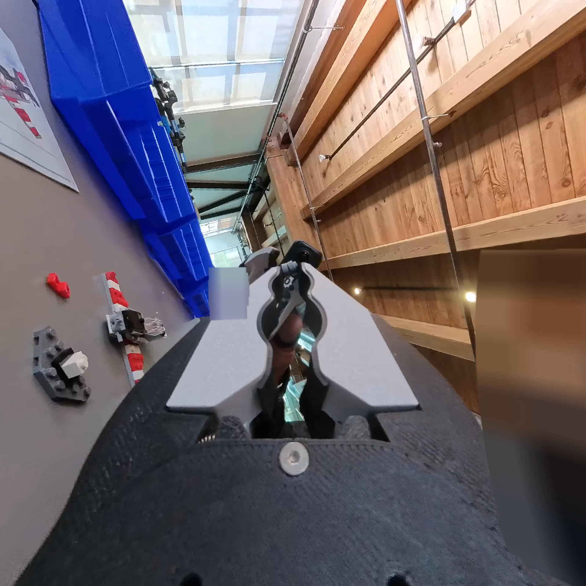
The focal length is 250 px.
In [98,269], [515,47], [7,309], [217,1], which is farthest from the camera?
[217,1]

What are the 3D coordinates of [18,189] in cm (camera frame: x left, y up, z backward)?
(17.4, 6.6, -15.5)

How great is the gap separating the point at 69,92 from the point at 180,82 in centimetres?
421.8

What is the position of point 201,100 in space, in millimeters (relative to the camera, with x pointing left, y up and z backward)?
(1395, 2927, -3740)

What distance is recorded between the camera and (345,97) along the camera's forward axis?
358.8 cm

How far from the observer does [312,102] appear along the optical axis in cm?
416.3

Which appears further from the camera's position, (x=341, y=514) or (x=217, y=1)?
(x=217, y=1)

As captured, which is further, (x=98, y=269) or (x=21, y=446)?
(x=98, y=269)

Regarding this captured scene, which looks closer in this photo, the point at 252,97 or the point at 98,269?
the point at 98,269

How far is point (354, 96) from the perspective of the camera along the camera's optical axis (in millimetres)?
3434

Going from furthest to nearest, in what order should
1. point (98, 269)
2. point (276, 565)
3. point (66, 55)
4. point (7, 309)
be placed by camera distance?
point (66, 55), point (98, 269), point (7, 309), point (276, 565)

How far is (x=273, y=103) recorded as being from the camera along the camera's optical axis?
4.155 metres

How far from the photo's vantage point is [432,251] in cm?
267.8

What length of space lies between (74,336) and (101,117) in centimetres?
25.7

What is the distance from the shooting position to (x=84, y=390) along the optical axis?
0.144 meters

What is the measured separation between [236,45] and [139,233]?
13.033 feet

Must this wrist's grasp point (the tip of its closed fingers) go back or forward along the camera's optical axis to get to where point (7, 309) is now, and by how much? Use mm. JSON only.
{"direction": "back", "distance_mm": 36}

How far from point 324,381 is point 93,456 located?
0.186 feet

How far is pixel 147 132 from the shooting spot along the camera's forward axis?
514 mm

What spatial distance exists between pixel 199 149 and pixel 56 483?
588.7 cm

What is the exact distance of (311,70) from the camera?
3.548m

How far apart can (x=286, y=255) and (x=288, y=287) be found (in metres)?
0.160

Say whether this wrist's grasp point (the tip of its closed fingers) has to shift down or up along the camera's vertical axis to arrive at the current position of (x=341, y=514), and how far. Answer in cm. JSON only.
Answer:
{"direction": "down", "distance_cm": 5.5}

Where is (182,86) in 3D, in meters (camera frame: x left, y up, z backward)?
(1.522, 2.835, -3.381)

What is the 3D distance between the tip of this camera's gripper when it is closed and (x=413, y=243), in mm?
3142

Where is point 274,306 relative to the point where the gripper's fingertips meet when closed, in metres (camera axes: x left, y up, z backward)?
(0.008, -0.022, 0.047)

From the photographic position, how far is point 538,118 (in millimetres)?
1841
